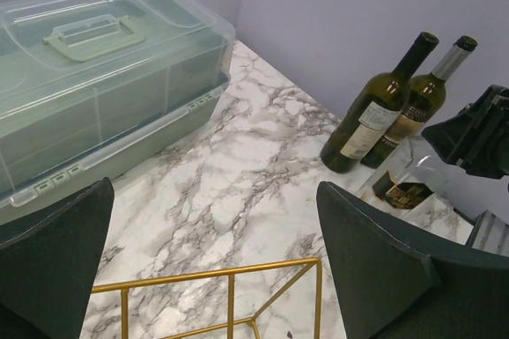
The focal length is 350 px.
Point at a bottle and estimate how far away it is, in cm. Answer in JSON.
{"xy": [380, 102], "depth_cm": 55.3}
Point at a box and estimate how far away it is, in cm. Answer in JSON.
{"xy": [62, 79], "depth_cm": 37.1}
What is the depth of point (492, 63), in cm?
60.0
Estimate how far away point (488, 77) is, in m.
0.612
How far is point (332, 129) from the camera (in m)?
0.768
